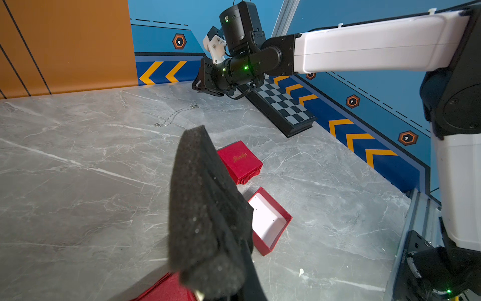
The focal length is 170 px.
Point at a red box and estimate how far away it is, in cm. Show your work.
Pixel: (243, 164)
Edge pixels: (229, 145), (252, 177)
Size in the image = √((252 - 229)² + (177 - 145)²) = 39 px
True size ≈ 9.3 cm
Depth = focal length · true size / size in the image = 170 · 9.3 / 39 = 40.5 cm
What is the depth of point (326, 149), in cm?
56.7
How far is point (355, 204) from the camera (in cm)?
43.8
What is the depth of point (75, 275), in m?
0.22
